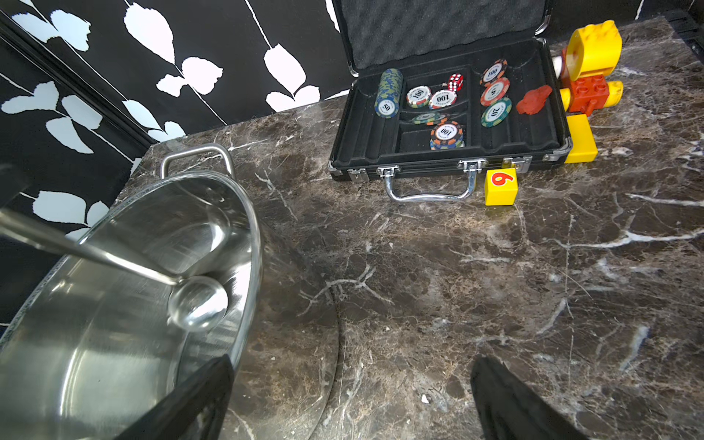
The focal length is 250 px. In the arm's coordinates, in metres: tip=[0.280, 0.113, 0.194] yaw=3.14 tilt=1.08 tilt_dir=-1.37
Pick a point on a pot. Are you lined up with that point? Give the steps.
Pot: at (96, 355)
Going straight down, the gripper lands at: (416, 386)
Gap right in the picture ≈ -0.302 m
Gap up in the picture ≈ 0.023 m
Picture right, in the arm's axes = (cos(yaw), sin(yaw)) = (cos(3.14), sin(3.14)) = (-1.000, 0.002)
Picture up, in the arm's axes = (-sin(yaw), cos(yaw)) = (-0.002, -1.000)
Move = gap right · picture right + gap up · picture up = -0.302 · (-1.000, 0.002) + 0.023 · (-0.002, -1.000) = (0.302, -0.024) m
Target = tip + move = (0.280, 0.113) + (0.302, -0.024) = (0.582, 0.089) m
Distance to move = √(0.302² + (-0.024)²) = 0.303 m
Lined up (within 0.02 m)? 0.303 ≥ 0.02, so no
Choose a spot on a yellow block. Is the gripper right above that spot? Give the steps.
Yellow block: at (502, 180)
Going straight down, the gripper lands at: (416, 386)
Gap right in the picture ≈ 0.120 m
Gap up in the picture ≈ 0.172 m
Picture right, in the arm's axes = (cos(yaw), sin(yaw)) = (cos(3.14), sin(3.14)) = (-1.000, 0.002)
Picture up, in the arm's axes = (-sin(yaw), cos(yaw)) = (-0.002, -1.000)
Move = gap right · picture right + gap up · picture up = 0.120 · (-1.000, 0.002) + 0.172 · (-0.002, -1.000) = (-0.120, -0.172) m
Target = tip + move = (0.280, 0.113) + (-0.120, -0.172) = (0.160, -0.059) m
Distance to move = √((-0.120)² + (-0.172)²) = 0.210 m
Lined up (within 0.02 m)? 0.210 ≥ 0.02, so no
